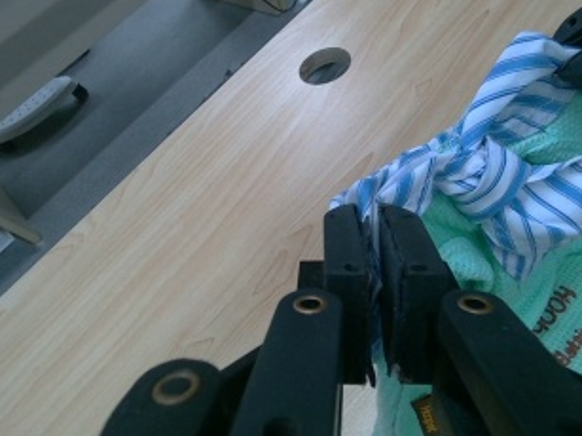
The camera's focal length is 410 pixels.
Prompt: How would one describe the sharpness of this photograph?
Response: Slightly soft and grainy

Prompt: The surface at column 575, row 327 is less than 11 cm from camera, true?
Response: no

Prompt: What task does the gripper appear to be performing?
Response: The gripper appears to be grasping a knotted, striped blue-and-white cloth that lies over green fabric.

Prompt: distance from camera to the spot at column 491, row 167?
Response: 10.4 cm

Prompt: What distance separates the surface at column 209, row 220 from the surface at column 575, row 327?
Response: 24.8 cm

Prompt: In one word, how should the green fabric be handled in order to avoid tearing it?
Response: Gently

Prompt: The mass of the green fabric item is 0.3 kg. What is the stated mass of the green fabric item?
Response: 0.3 kg

